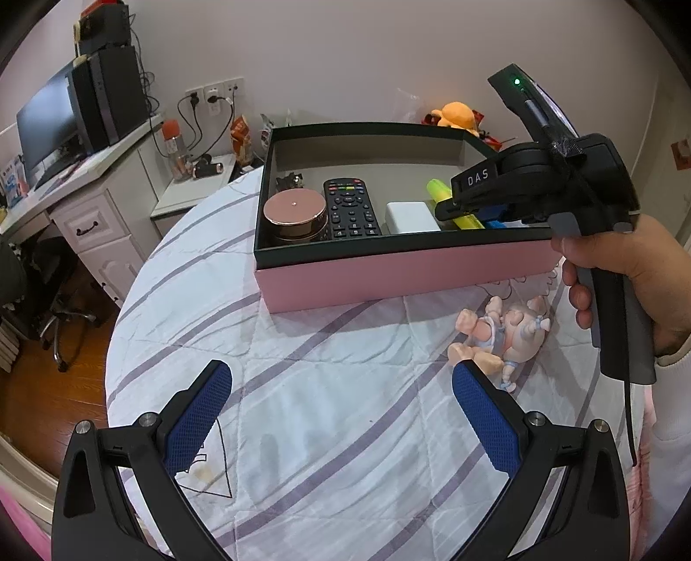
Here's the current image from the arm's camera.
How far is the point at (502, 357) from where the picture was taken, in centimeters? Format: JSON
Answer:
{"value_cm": 14.9}
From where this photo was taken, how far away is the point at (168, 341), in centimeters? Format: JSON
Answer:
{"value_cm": 16.2}
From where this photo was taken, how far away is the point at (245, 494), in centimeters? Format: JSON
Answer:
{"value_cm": 10.4}
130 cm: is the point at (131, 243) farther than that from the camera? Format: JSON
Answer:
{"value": false}
